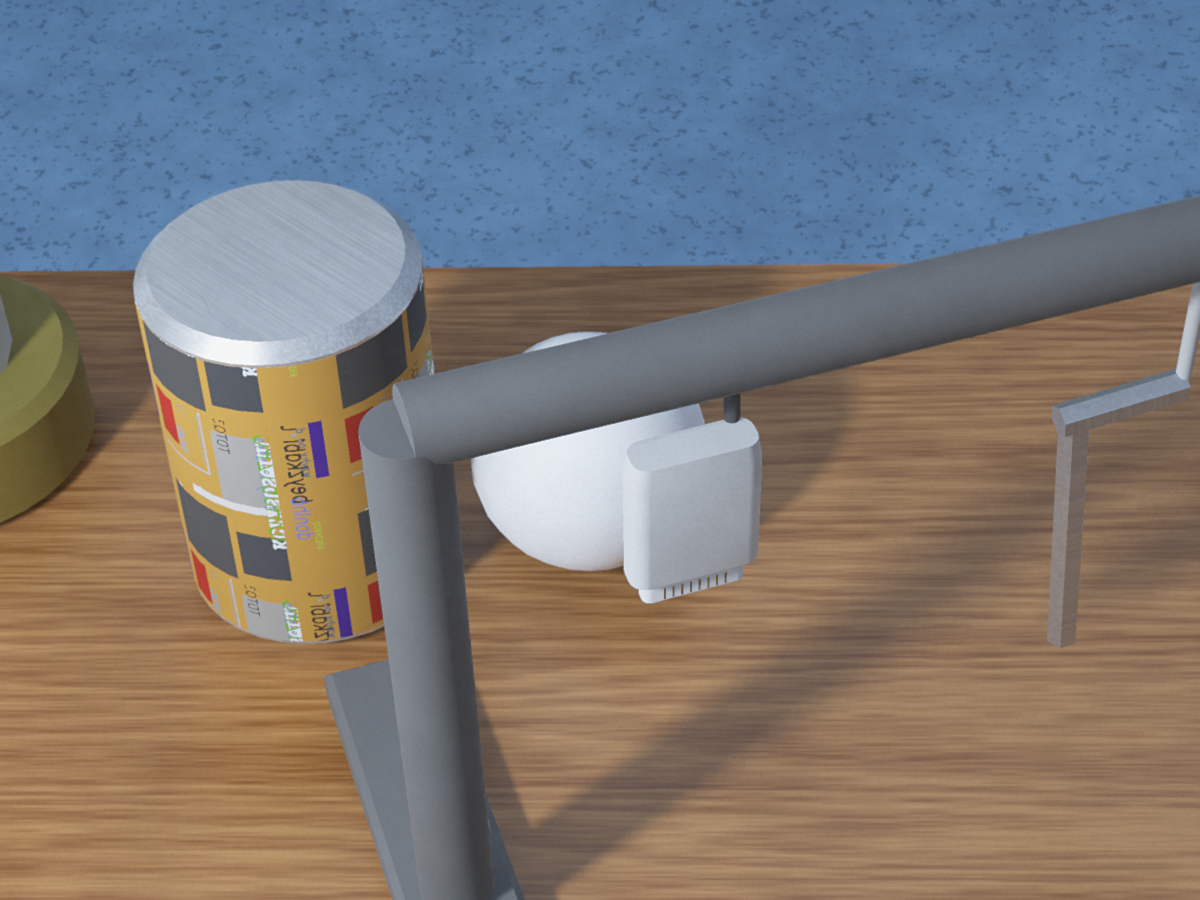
The plug at column 691, row 508 is at a depth of 0.492 m.
Between the spot at pixel column 902, row 351 and the can at column 280, row 393, the nearer to the camera turns out to be the spot at pixel column 902, row 351.
Looking through the camera, the hex key at column 1073, row 480 is about 0.537 m away.
From the look of it, the spot at pixel column 404, row 377 is 0.597 m from the camera.
The Euclidean distance from the hex key at column 1073, row 480 to the spot at pixel column 335, row 543 measures 0.197 m.
distance from the plug at column 691, row 508 to the can at column 280, row 393 is roughly 0.132 m
